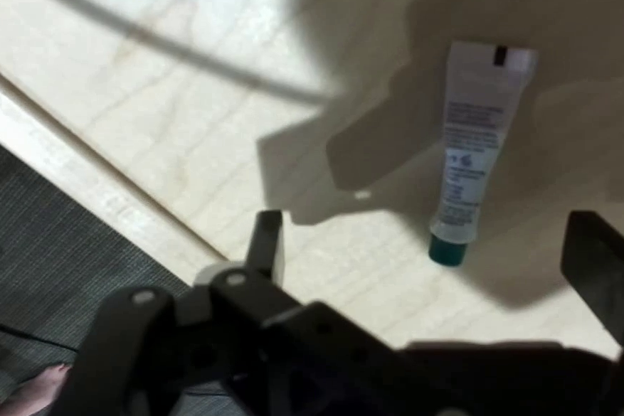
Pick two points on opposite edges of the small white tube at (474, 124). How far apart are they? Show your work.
True size ≈ 7.0 cm
Opposite edges: (437, 262), (496, 46)
Size in pixels = sqrt((496 - 437)^2 + (262 - 46)^2) = 224 px
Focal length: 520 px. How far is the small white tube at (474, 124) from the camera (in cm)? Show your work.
Distance from the camera = focal length * true size / size in pixels = 520 * 7.0 / 224 = 16.2 cm
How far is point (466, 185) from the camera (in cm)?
15.6
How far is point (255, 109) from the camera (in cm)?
16.1
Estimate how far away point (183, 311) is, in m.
0.111
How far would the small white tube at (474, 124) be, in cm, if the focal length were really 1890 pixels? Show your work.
Distance from the camera = focal length * true size / size in pixels = 1890 * 7.0 / 224 = 59.1 cm
